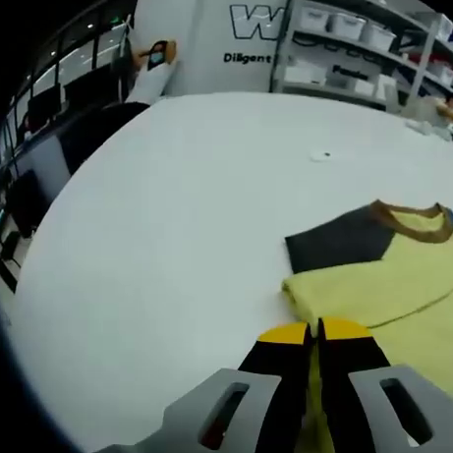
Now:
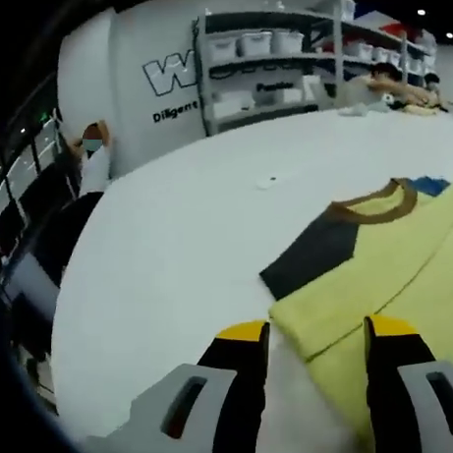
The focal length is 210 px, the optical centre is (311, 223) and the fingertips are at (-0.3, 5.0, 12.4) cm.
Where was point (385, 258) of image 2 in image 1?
[409, 275]
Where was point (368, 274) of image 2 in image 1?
[389, 283]
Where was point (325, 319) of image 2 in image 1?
[336, 311]
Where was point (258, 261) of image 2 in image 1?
[287, 226]
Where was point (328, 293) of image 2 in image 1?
[348, 285]
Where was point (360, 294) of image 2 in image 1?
[376, 298]
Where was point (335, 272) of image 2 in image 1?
[360, 267]
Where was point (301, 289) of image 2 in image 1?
[323, 270]
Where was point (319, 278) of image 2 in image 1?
[344, 267]
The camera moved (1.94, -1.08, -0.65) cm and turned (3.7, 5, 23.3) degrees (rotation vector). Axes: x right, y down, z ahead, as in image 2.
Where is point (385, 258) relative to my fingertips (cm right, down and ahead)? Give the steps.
Match in image 1: (409, 275)
Lens distortion: too large to triangulate
Depth by eye ~ 18.4 cm
Right of the camera ~ 6.9 cm
Down from the camera ~ 3.3 cm
Offset = (right, down, depth) - fingertips = (6.9, 3.3, 18.4) - (-0.3, 5.0, 12.4) = (7.2, -1.7, 6.0) cm
If I closed now, would that point be between the fingertips? no
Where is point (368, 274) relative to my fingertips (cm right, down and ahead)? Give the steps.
Match in image 1: (389, 283)
Lens distortion: too large to triangulate
Depth by eye ~ 17.0 cm
Right of the camera ~ 4.8 cm
Down from the camera ~ 4.4 cm
Offset = (right, down, depth) - fingertips = (4.8, 4.4, 17.0) - (-0.3, 5.0, 12.4) = (5.1, -0.6, 4.6) cm
If I closed now, would that point be between the fingertips? no
